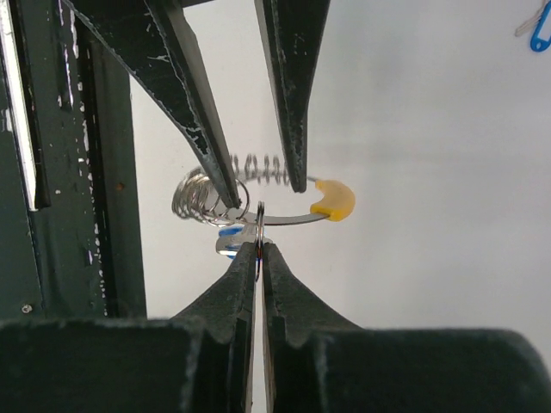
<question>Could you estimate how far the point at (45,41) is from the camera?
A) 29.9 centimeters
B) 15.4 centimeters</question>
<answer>A) 29.9 centimeters</answer>
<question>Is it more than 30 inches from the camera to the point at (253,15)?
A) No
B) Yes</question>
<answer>A) No</answer>
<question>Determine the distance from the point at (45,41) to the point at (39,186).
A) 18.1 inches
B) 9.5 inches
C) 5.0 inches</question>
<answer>C) 5.0 inches</answer>
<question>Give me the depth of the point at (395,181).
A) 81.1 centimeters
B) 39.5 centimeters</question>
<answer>B) 39.5 centimeters</answer>
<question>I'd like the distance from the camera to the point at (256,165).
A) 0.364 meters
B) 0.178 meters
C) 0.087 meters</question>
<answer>A) 0.364 meters</answer>
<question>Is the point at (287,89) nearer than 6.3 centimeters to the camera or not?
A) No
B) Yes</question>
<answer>A) No</answer>
